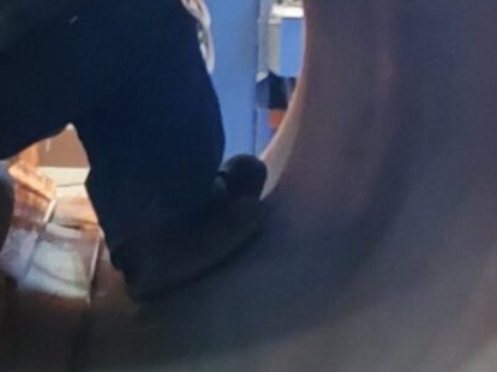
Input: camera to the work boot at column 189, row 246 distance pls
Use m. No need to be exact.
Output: The distance between the lens and the work boot at column 189, row 246 is 3.6 m.
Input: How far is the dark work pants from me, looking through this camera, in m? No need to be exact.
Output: The camera is separated from the dark work pants by 3.7 m.
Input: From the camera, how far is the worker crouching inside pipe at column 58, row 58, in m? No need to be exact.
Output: The distance between the camera and the worker crouching inside pipe at column 58, row 58 comes out to 3.6 m.
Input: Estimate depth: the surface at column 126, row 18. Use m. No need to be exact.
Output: The surface at column 126, row 18 has a depth from the camera of 3.7 m.
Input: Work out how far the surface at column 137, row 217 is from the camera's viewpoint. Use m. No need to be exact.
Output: From where the picture was taken, the surface at column 137, row 217 is about 3.7 m away.
